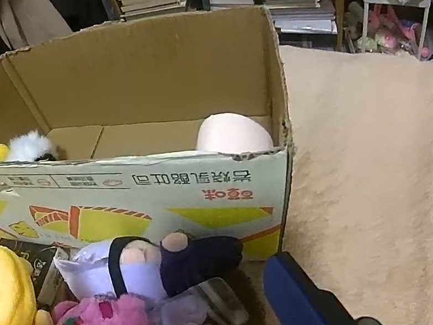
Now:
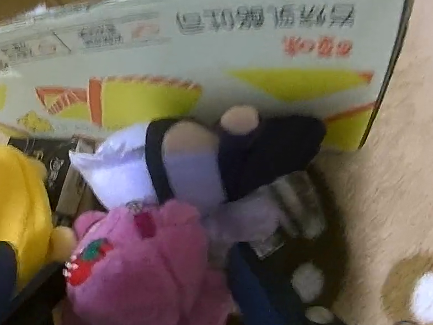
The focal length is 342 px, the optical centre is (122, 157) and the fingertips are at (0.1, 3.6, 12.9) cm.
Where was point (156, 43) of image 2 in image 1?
[119, 189]
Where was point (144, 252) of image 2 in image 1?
out of view
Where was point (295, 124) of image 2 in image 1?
[216, 244]
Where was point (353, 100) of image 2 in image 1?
[261, 225]
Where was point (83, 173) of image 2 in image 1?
[62, 273]
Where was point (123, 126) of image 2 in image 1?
[93, 241]
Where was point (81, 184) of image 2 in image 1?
[58, 281]
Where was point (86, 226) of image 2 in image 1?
[62, 311]
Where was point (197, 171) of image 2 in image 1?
[144, 276]
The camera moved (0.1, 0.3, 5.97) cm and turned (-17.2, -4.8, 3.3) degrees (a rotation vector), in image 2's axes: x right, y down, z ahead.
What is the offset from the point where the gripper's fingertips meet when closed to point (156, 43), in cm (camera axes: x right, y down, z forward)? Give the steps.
Same point in image 1: (119, 189)
Lens distortion: too large to triangulate
Depth ≈ 11.5 cm
Right of the camera ≈ 1.2 cm
Down from the camera ≈ -4.0 cm
From the fingertips = (right, down, depth) - fingertips = (1.2, -4.0, 11.5) - (0.1, 3.6, 12.9) = (1.1, -7.6, -1.4) cm
Between the fingers? no
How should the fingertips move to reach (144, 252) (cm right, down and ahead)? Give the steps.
Same point in image 1: out of view, so can't triangulate
Depth ≈ 10.2 cm
Right of the camera = (x - centre x) · depth / focal length = (144 - 122) · 10.2 / 342 = 0.7 cm
Down from the camera = (y - centre y) · depth / focal length = (252 - 157) · 10.2 / 342 = 2.8 cm
From the fingertips = (right, down, depth) - fingertips = (0.7, 2.8, 10.2) - (0.1, 3.6, 12.9) = (0.6, -0.8, -2.7) cm
Between the fingers? maybe
